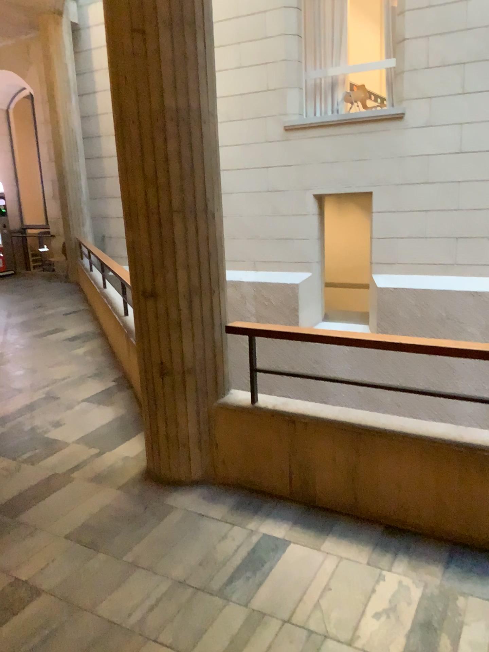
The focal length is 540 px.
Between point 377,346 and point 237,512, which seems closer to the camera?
point 377,346

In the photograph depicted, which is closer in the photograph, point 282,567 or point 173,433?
point 282,567

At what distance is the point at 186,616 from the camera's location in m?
2.13

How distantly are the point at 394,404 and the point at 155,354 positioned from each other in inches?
50.8

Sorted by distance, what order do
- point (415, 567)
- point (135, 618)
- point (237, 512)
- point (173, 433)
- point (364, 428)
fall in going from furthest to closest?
point (173, 433)
point (237, 512)
point (364, 428)
point (415, 567)
point (135, 618)

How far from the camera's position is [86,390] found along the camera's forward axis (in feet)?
15.0

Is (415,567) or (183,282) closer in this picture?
(415,567)

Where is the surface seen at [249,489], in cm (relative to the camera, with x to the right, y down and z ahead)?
(3, 95, 302)

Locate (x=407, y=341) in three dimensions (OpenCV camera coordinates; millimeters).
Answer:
(755, 103, 2494)

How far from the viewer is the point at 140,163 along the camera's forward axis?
2711 mm

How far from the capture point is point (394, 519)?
8.69 feet

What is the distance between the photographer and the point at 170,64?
2.59 meters

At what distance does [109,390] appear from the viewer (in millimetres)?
4555

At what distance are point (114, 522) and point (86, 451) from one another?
87 centimetres

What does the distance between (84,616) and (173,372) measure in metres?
1.23

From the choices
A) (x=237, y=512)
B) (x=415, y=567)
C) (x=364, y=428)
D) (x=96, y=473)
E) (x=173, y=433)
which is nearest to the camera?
(x=415, y=567)

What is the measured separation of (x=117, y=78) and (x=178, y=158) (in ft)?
1.53

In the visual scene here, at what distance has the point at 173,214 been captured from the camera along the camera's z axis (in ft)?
9.00

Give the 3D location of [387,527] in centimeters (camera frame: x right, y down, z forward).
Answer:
(70, 102, 264)

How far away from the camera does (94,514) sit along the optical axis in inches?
112

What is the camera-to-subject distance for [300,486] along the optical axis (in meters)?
2.86

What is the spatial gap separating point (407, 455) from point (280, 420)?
0.67 m

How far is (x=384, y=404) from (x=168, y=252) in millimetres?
1336
